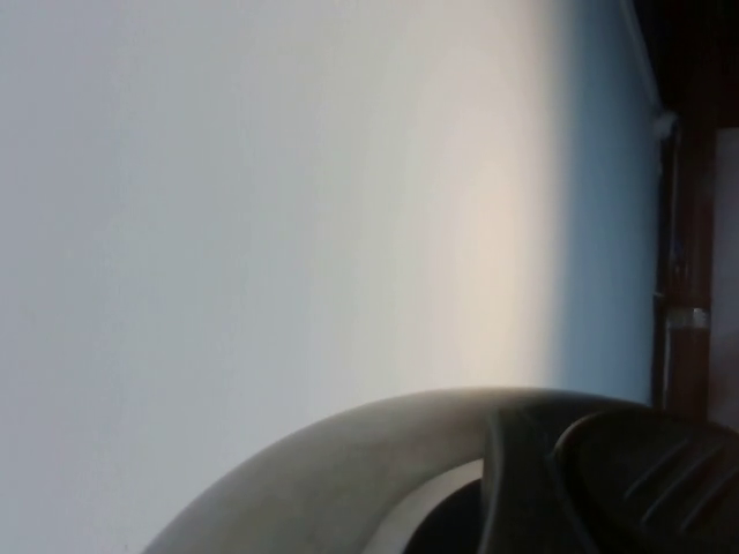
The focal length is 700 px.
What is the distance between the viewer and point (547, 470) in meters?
0.091

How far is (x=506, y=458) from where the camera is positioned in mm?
94

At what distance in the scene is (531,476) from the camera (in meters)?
0.089
